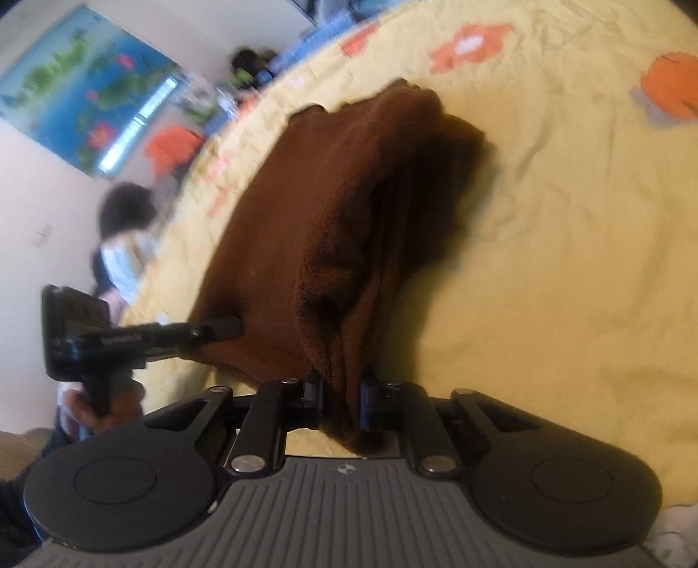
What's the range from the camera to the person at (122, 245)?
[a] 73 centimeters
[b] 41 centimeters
[a] 73 centimeters
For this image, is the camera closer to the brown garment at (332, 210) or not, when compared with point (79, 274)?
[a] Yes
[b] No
[a] Yes
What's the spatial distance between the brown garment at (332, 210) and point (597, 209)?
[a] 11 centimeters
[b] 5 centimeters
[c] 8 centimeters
[a] 11 centimeters
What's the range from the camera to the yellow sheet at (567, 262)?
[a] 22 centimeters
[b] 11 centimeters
[b] 11 centimeters
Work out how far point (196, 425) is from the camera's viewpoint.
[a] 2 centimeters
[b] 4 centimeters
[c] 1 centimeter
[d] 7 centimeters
[d] 7 centimeters
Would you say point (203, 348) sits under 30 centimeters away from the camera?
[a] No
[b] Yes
[b] Yes
